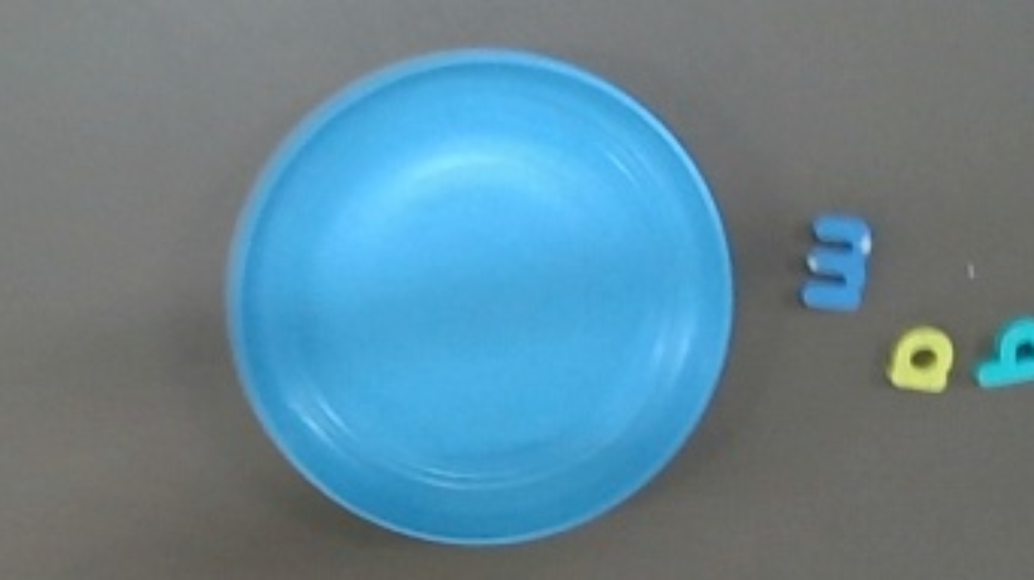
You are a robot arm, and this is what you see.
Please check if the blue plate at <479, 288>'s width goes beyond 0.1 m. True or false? True
